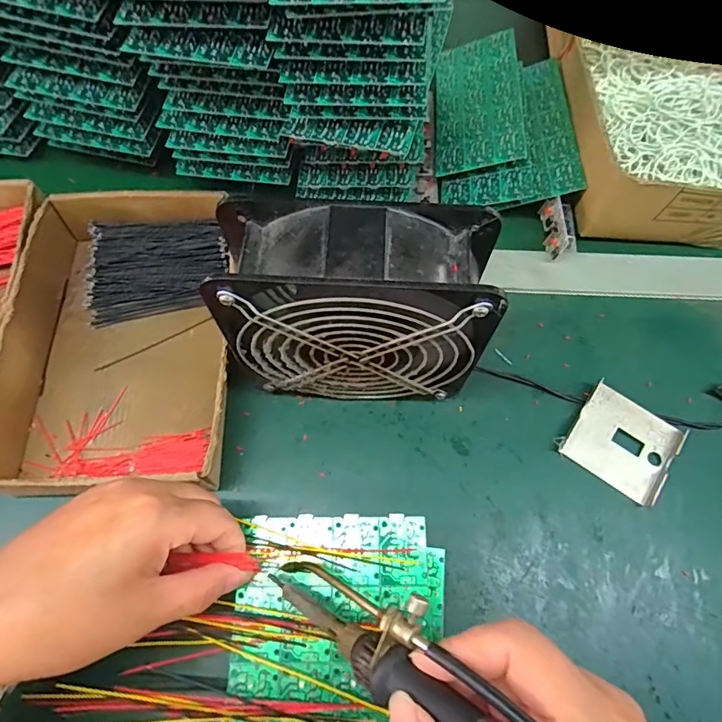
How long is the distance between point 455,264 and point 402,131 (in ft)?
0.582

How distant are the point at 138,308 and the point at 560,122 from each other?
0.417 metres

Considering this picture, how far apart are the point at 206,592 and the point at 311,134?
0.327 meters

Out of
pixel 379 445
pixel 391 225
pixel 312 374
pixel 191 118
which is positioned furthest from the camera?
pixel 191 118

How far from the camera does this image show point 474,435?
0.348m

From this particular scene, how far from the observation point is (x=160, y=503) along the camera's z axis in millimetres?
208

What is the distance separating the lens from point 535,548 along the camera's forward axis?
31.6cm

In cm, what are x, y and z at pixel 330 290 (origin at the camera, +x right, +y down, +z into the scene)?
(-1.5, -3.3, 22.5)

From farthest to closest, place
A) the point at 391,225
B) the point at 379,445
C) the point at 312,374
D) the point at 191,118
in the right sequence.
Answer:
the point at 191,118
the point at 379,445
the point at 312,374
the point at 391,225

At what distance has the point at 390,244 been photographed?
23.1 centimetres

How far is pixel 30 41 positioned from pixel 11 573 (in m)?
0.402

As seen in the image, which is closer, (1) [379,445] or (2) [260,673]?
(2) [260,673]

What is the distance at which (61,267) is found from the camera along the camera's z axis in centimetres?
39.0

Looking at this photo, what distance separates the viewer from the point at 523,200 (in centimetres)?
41.2

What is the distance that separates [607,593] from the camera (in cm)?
30.5

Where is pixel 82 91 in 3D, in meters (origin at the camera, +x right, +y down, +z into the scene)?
(-0.229, -0.221, 0.389)

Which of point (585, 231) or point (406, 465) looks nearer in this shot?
point (406, 465)

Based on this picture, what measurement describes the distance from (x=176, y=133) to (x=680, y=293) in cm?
44.8

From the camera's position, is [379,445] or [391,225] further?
[379,445]

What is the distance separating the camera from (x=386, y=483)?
1.096 feet

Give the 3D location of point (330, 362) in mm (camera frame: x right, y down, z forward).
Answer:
(-19, 1, 296)

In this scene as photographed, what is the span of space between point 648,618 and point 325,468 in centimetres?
22.8

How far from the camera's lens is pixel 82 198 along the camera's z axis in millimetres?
380
